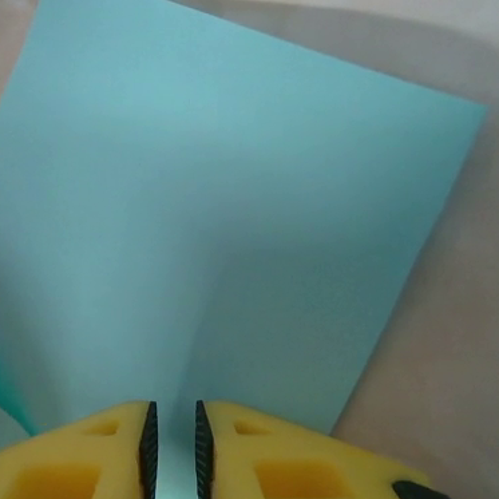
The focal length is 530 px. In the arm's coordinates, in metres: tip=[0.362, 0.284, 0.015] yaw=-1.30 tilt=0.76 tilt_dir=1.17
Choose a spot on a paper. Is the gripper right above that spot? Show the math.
Paper: pixel (206, 198)
Spot straight below the gripper: (192, 419)
Gap right in the image ≈ 0.004 m
Gap up in the image ≈ 0.040 m
Image right, in the arm's axes = (cos(yaw), sin(yaw)) = (cos(-1.30), sin(-1.30)) = (0.267, -0.964)
Image up, in the arm's axes = (-sin(yaw), cos(yaw)) = (0.964, 0.267)
Move = gap right * image right + gap up * image up = 0.004 * (0.267, -0.964) + 0.040 * (0.964, 0.267) = (0.040, 0.007) m
New position = tip + move = (0.362, 0.284) + (0.040, 0.007) = (0.402, 0.291) m
Length of the move = sqrt(0.040^2 + 0.007^2) = 0.041 m
Lined up (within 0.02 m)? 0.041 >= 0.02, so no
